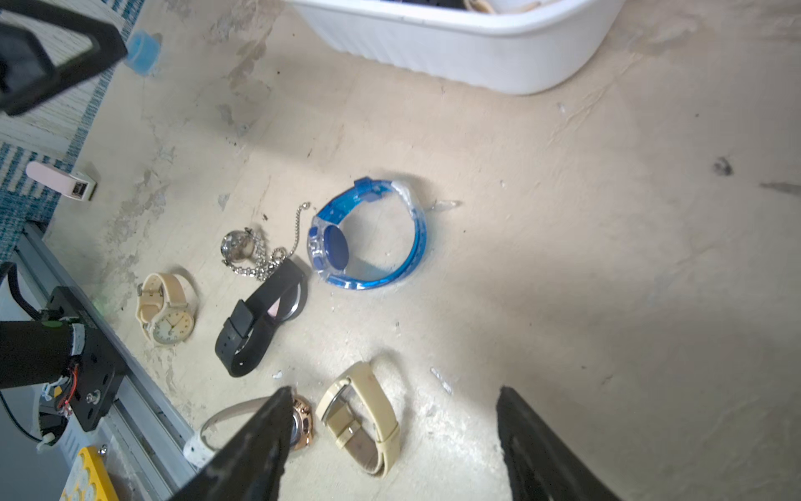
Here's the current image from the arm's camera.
If the cream watch at (165,319) were exchanged with the blue watch at (329,254), would the cream watch at (165,319) have to travel rightward in the camera's view?
Yes.

If you widened the canvas to add room next to the tan watch at (379,451) on the side away from the cream watch at (165,319), which edge would you extend, left or right?
Right.

If this photo were turned upside down, which would then appear lower in it: the cream watch at (165,319) or the tan watch at (379,451)?
The cream watch.

If the camera were rotated 180 degrees about its viewing axis, would the blue watch at (329,254) appear to the right of the gripper?
Yes.

